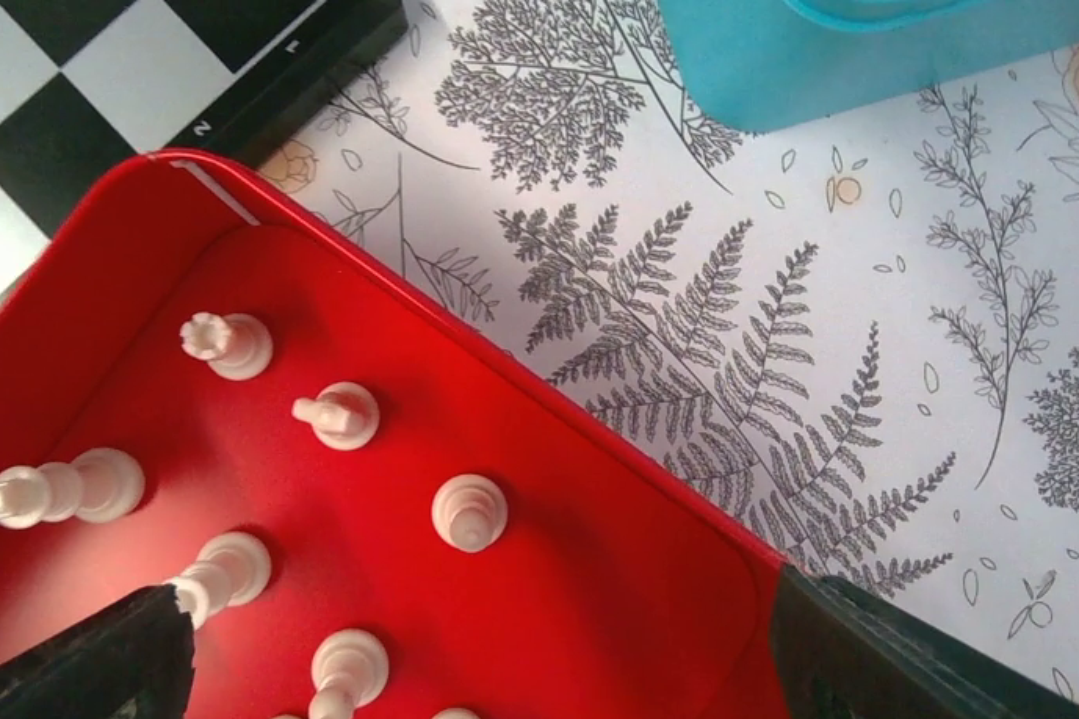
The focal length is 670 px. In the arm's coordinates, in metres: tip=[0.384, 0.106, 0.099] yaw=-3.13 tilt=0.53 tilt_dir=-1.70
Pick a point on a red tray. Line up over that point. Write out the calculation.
Red tray: pixel (52, 361)
Where the gripper would land: (476, 540)
Error right in the image ≈ -0.096 m
Error up in the image ≈ 0.044 m
Image right, in the arm's axes = (cos(yaw), sin(yaw)) = (cos(-3.13), sin(-3.13)) = (-1.000, -0.012)
Image up, in the arm's axes = (-sin(yaw), cos(yaw)) = (0.012, -1.000)
Move = error right · image right + error up · image up = -0.096 · (-1.000, -0.012) + 0.044 · (0.012, -1.000) = (0.097, -0.043) m
Target = tip + move = (0.384, 0.106) + (0.097, -0.043) = (0.481, 0.063) m
Distance to move = √(0.097² + (-0.043)²) = 0.106 m
Already lined up (within 0.02 m)? 0.106 ≥ 0.02, so no
